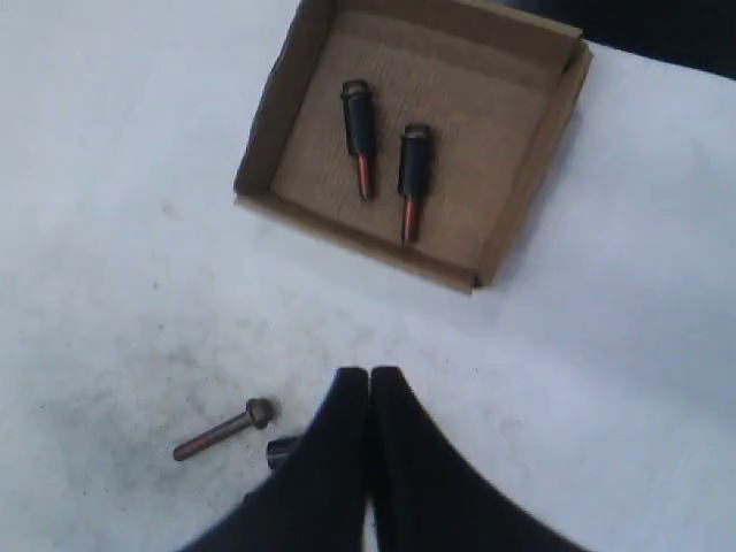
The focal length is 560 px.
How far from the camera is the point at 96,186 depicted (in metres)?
0.402

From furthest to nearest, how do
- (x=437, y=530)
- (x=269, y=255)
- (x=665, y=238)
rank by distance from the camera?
(x=269, y=255)
(x=665, y=238)
(x=437, y=530)

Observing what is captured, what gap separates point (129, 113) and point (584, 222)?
0.315 metres

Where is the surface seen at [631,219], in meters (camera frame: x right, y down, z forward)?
(0.157, -0.018, 0.339)

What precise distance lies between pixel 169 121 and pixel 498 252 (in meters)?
0.243

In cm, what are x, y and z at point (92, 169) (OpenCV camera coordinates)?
(-19.6, -5.6, 40.3)

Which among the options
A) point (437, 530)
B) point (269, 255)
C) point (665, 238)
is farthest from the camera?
point (269, 255)

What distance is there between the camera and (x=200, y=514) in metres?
0.381

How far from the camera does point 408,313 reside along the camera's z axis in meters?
0.360

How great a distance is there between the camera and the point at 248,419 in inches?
14.38

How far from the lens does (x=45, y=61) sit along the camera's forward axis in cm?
41.3

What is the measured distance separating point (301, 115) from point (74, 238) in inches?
7.33

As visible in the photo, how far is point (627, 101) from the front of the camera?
1.119 feet

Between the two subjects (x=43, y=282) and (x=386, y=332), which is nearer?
(x=386, y=332)

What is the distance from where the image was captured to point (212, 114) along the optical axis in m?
0.388

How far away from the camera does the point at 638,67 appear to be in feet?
1.118

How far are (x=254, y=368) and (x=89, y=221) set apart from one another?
15.9 cm

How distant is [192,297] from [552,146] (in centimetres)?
25.0

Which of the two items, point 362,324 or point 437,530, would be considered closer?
point 437,530

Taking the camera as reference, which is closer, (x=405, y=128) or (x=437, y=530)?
(x=437, y=530)

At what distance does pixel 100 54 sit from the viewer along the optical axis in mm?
405

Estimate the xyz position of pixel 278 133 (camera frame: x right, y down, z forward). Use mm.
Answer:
(-58, -74, 364)

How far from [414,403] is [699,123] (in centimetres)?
31.6
